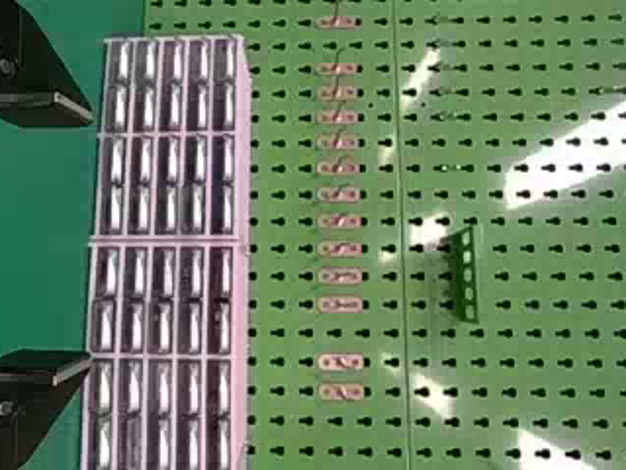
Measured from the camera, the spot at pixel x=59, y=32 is 52 cm away.
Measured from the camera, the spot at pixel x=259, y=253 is 76 cm away.
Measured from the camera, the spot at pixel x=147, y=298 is 59 cm away.
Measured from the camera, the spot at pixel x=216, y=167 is 63 cm away.
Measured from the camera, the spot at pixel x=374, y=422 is 73 cm away.
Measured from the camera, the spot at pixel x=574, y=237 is 79 cm away.
